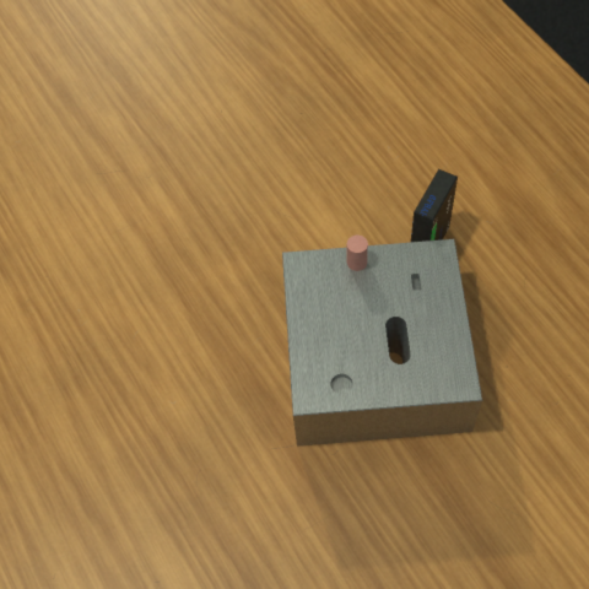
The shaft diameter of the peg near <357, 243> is 0.4 inches.
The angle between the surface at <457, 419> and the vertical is 0 deg.
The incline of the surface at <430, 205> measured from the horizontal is 0 deg.
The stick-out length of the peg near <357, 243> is 0.7 inches.
